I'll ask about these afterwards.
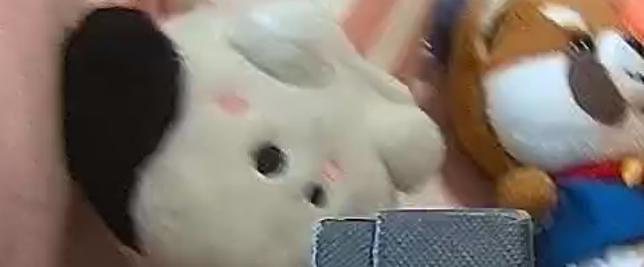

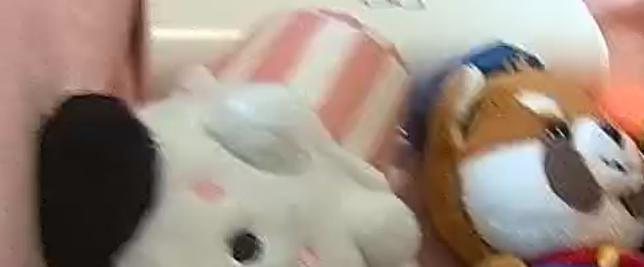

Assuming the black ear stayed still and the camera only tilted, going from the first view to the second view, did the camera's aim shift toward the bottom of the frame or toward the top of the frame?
toward the top of the frame
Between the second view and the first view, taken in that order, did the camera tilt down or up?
down
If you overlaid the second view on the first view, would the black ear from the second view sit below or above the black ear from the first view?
below
